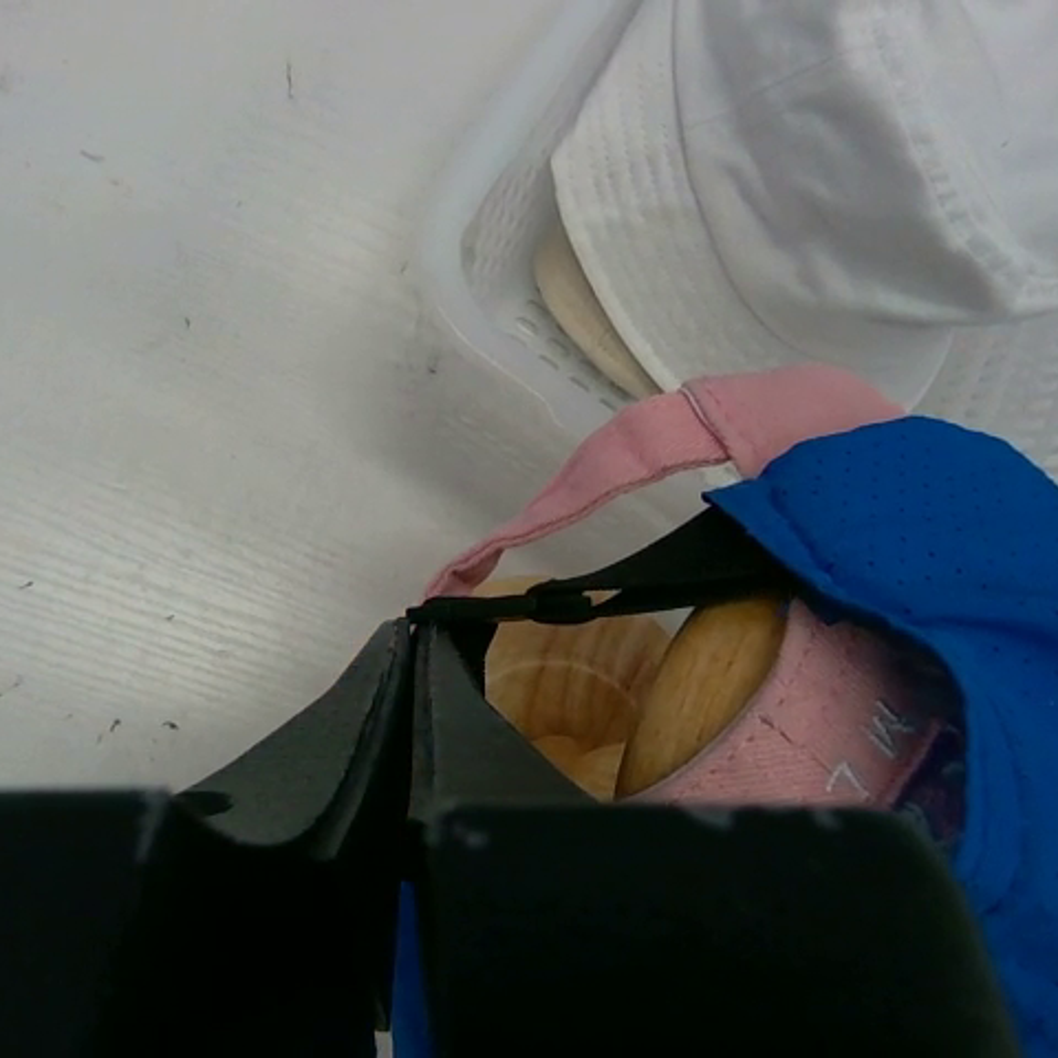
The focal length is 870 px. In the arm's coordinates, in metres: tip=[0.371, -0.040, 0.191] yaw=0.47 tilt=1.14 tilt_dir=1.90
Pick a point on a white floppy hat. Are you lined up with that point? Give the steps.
White floppy hat: at (838, 181)
Spot straight below the gripper: (300, 692)
Gap right in the image ~ 0.141 m
Gap up in the image ~ 0.152 m
Image right, in the arm's axes = (cos(yaw), sin(yaw)) = (cos(0.47), sin(0.47)) = (0.892, 0.453)
Image up, in the arm's axes = (-sin(yaw), cos(yaw)) = (-0.453, 0.892)
Move = gap right * image right + gap up * image up = 0.141 * (0.892, 0.453) + 0.152 * (-0.453, 0.892) = (0.057, 0.199) m
Target = tip + move = (0.371, -0.040) + (0.057, 0.199) = (0.428, 0.159) m
Length of the move = sqrt(0.057**2 + 0.199**2) = 0.207 m
Lined up (within 0.02 m)? 0.207 >= 0.02, so no
